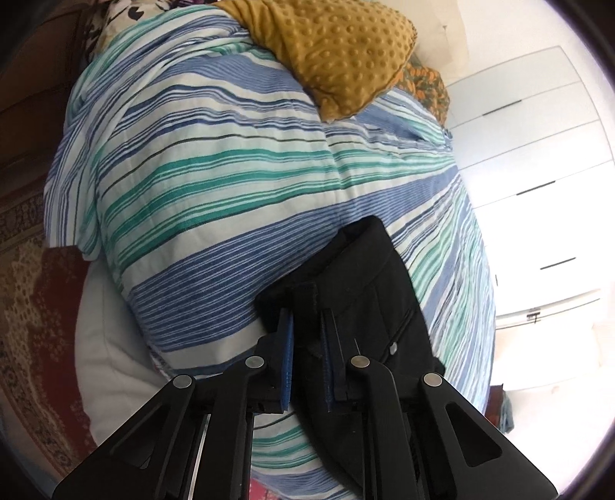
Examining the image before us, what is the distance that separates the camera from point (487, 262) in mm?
1278

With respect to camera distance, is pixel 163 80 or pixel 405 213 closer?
pixel 163 80

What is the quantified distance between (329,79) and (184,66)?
18.5cm

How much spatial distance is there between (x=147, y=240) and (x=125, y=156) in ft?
0.22

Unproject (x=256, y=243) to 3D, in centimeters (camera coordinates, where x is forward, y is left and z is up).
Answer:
(15.2, 3.1, 0.7)

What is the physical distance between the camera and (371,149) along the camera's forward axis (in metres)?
0.34

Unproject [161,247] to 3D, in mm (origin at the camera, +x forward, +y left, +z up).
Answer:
(124, 86, 4)

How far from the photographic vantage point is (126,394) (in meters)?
0.14

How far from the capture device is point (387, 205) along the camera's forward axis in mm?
325

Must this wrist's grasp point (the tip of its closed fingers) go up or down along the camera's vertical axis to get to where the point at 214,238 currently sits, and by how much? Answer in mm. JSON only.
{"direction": "up", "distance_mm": 44}

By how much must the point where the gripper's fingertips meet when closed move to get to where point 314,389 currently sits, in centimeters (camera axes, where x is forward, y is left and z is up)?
(0.3, -0.7, -5.1)

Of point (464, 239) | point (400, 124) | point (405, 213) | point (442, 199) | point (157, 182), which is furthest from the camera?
point (464, 239)

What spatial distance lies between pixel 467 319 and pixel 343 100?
0.65 m

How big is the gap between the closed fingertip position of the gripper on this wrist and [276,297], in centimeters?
1.9

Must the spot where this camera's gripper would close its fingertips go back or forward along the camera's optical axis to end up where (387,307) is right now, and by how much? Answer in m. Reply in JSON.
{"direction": "forward", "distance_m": 0.056}

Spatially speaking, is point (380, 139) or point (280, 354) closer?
point (280, 354)

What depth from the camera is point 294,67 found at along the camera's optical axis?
237mm

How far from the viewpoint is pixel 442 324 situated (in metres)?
0.40

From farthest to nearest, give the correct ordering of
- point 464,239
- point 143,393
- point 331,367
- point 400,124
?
1. point 464,239
2. point 400,124
3. point 143,393
4. point 331,367

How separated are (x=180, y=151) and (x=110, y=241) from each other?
87 millimetres

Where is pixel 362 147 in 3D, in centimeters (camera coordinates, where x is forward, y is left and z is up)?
(30.6, -8.3, 15.2)

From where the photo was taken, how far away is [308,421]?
0.14m

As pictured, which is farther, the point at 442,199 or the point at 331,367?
the point at 442,199

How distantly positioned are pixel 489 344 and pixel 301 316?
1.35 metres

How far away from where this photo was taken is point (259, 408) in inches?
2.55

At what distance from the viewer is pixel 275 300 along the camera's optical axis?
5.29 inches

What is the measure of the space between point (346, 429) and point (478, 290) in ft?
3.28
